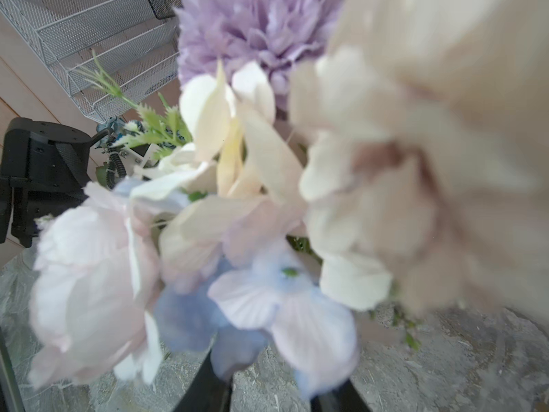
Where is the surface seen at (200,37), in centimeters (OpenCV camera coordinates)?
(-2.3, -4.8, 6.9)

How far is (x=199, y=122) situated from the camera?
64mm

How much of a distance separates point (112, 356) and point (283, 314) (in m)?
0.05

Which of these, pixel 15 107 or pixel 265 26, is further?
pixel 15 107

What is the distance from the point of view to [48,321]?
0.06 metres

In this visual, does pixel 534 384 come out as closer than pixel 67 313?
No

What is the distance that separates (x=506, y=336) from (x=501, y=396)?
0.06m

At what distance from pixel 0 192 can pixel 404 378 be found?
0.46 m

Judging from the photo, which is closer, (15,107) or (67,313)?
(67,313)

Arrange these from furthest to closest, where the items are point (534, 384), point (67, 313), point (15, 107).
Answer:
1. point (15, 107)
2. point (534, 384)
3. point (67, 313)

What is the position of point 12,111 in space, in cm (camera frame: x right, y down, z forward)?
(-58.3, -19.8, 49.1)

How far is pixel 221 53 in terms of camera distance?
0.224 ft

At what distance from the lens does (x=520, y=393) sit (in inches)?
8.88

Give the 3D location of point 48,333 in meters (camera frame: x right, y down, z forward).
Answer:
(-0.062, 0.033, 0.061)

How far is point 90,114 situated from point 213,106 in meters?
0.69

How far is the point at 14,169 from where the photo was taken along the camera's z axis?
0.24 meters

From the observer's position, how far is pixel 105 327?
0.06 meters

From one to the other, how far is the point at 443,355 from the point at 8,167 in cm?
49.8

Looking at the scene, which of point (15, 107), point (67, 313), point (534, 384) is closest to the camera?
point (67, 313)

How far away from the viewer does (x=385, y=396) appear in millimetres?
242

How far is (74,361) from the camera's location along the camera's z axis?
61 millimetres

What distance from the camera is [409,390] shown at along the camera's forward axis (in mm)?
241
